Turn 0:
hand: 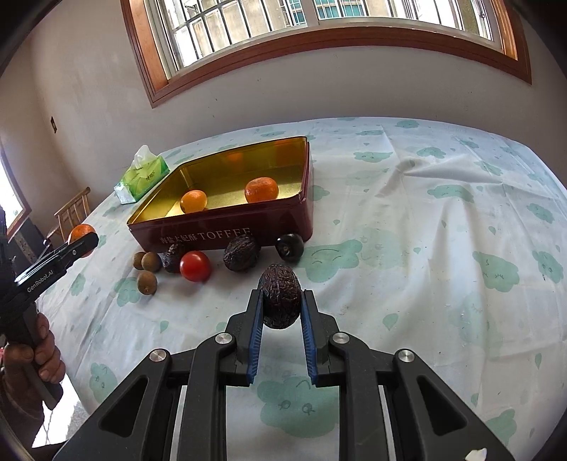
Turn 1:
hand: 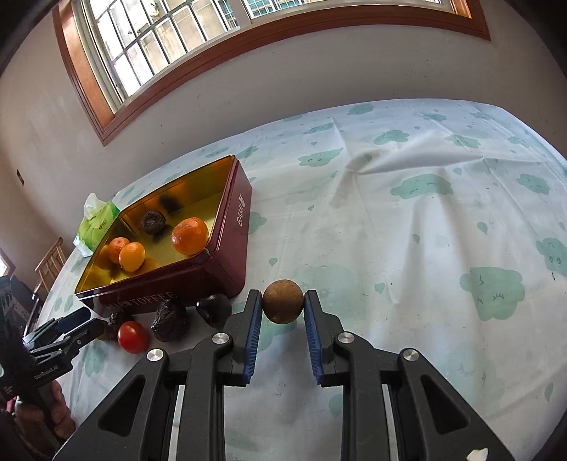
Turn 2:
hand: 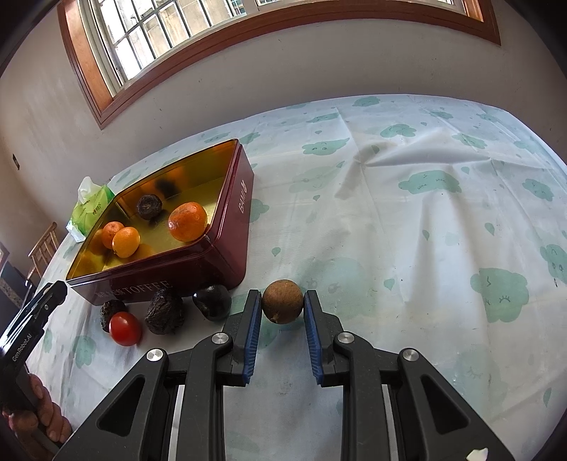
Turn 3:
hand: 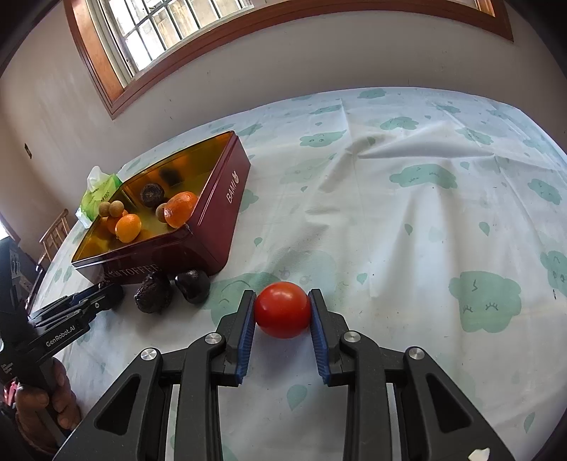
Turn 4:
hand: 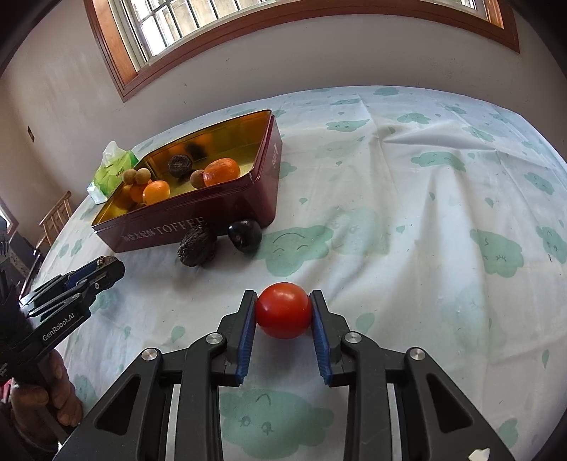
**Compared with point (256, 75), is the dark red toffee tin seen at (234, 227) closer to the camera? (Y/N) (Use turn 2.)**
Y

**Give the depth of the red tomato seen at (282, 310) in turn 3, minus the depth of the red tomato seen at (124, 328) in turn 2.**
-3.2 cm

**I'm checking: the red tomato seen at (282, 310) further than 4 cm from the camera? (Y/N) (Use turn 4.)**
Y

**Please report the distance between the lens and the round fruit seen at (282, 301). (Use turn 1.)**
11.4 cm

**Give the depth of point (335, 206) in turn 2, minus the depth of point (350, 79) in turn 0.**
-32.0 cm

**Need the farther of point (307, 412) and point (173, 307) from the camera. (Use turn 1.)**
Point (173, 307)

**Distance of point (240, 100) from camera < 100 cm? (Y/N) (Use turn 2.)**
Y

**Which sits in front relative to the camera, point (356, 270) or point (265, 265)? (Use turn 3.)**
Point (356, 270)

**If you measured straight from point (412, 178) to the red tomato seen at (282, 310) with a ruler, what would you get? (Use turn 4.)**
17.2 cm

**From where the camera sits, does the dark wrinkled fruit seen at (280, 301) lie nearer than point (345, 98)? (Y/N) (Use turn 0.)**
Y

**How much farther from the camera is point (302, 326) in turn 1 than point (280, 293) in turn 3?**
2.6 cm

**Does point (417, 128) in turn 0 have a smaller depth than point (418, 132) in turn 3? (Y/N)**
N

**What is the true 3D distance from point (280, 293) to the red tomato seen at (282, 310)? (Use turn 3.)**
0.9 cm

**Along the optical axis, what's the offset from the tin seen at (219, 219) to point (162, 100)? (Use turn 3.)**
41.7 cm

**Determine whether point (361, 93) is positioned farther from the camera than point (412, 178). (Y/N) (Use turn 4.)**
Y

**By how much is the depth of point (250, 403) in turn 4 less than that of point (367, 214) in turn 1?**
8.3 cm

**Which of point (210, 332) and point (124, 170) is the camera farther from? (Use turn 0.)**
Point (124, 170)

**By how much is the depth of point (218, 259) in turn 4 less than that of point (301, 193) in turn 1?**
6.3 cm

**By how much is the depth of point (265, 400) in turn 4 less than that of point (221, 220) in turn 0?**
10.6 cm

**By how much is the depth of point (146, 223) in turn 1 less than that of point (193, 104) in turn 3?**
32.1 cm

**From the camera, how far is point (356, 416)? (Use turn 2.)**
4.2 cm

